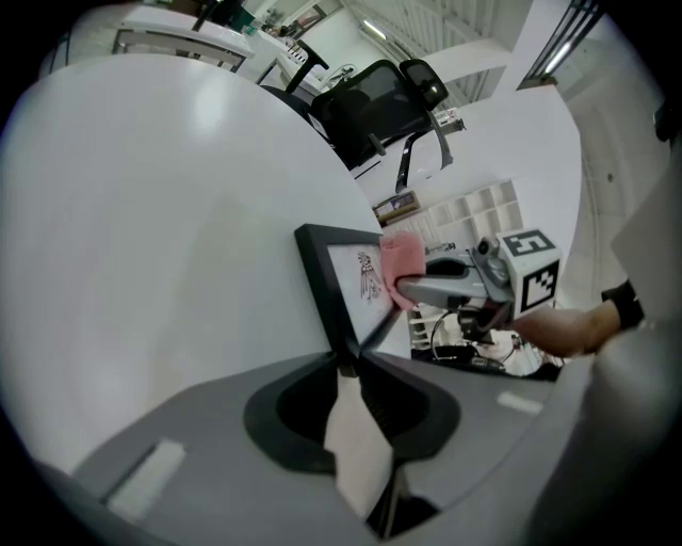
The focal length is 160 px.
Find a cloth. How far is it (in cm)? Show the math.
Position in the image: (401, 265)
Opposite edges: (381, 272), (425, 269)
Size in the image = √((425 − 381)² + (272 − 269)²) = 44 px
Real size ≈ 5.3 cm
Distance from the camera = focal length × real size ÷ size in the image = 160 × 5.3 ÷ 44 = 19.3 cm
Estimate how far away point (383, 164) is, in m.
0.983
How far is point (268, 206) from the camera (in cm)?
10.3
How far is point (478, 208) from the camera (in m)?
1.607
